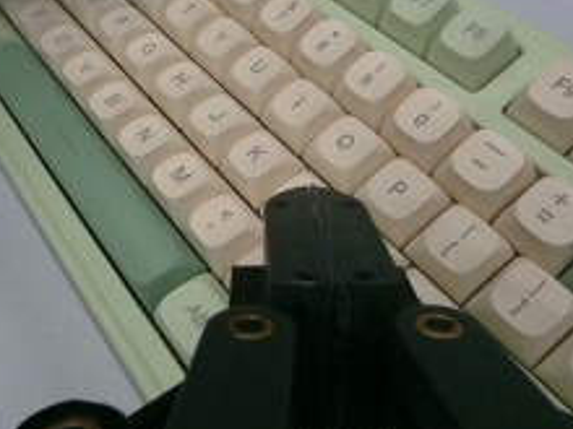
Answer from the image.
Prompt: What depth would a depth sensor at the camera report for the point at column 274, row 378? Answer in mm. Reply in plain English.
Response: From the viewpoint of this photo, the point at column 274, row 378 is 59 mm away.

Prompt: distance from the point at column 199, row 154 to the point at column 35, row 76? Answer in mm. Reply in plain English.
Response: Measured point to point, the point at column 199, row 154 and the point at column 35, row 76 are 69 mm apart.

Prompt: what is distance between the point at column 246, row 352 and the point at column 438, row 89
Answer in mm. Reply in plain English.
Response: The point at column 246, row 352 and the point at column 438, row 89 sit about 113 mm from each other.

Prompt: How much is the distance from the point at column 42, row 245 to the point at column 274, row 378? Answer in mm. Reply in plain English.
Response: Between the point at column 42, row 245 and the point at column 274, row 378, the distance is 143 mm.

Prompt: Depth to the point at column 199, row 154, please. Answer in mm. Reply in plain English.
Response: The distance from the camera to the point at column 199, row 154 is 157 mm.

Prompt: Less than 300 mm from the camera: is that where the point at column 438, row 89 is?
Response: Yes.

